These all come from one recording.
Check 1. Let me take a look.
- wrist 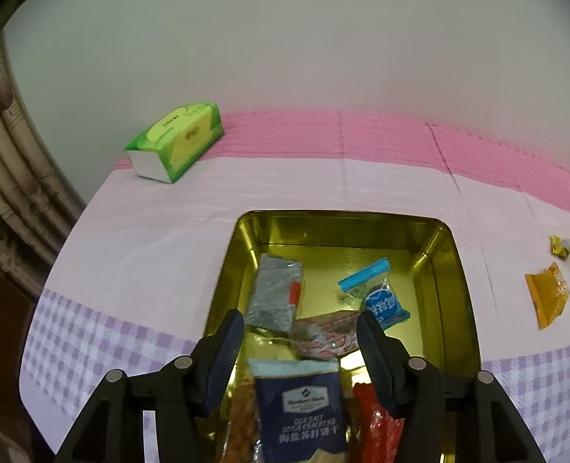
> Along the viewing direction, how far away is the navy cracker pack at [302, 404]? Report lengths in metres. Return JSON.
{"estimate_m": 0.121}
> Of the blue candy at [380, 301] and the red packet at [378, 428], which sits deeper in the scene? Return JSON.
{"estimate": "blue candy"}
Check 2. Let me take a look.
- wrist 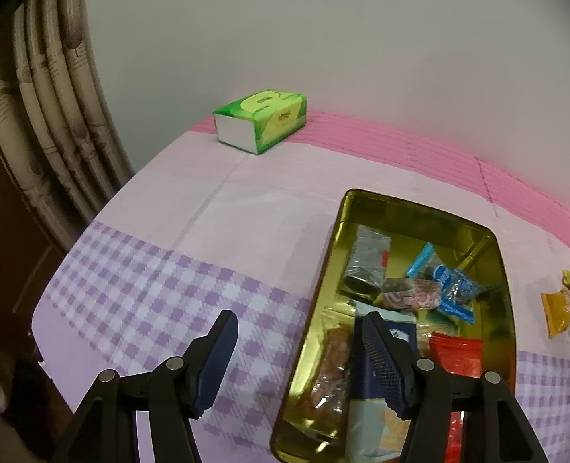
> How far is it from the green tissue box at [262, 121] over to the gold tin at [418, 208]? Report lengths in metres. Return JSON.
{"estimate_m": 0.240}
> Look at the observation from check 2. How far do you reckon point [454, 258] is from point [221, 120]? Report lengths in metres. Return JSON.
{"estimate_m": 0.382}
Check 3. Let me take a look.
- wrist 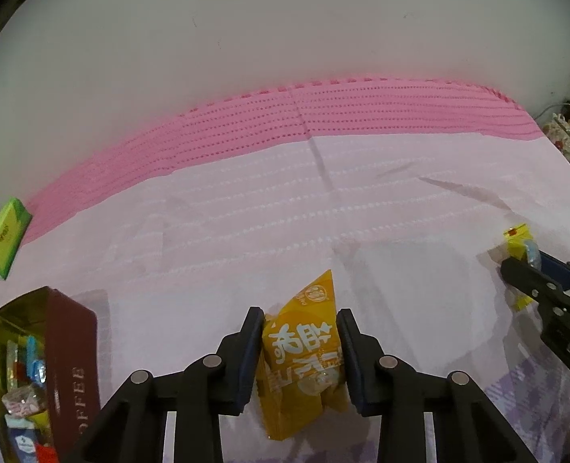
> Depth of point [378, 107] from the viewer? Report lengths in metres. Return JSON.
{"estimate_m": 0.265}
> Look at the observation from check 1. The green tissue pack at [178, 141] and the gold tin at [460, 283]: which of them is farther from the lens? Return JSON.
{"estimate": "green tissue pack"}
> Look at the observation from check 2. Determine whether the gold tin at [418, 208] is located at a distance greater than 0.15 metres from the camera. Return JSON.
{"estimate": true}
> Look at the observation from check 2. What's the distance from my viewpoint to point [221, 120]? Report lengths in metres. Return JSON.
{"estimate_m": 0.359}
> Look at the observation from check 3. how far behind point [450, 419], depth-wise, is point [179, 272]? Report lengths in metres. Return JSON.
{"estimate_m": 0.120}
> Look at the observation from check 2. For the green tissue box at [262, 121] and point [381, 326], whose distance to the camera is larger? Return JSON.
{"estimate": "green tissue box at [262, 121]"}
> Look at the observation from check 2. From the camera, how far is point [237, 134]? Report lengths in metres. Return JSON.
{"estimate_m": 0.360}
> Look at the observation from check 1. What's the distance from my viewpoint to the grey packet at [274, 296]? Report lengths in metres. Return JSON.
{"estimate_m": 0.173}
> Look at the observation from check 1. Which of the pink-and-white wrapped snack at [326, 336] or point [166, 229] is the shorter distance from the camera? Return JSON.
{"estimate": "pink-and-white wrapped snack at [326, 336]"}
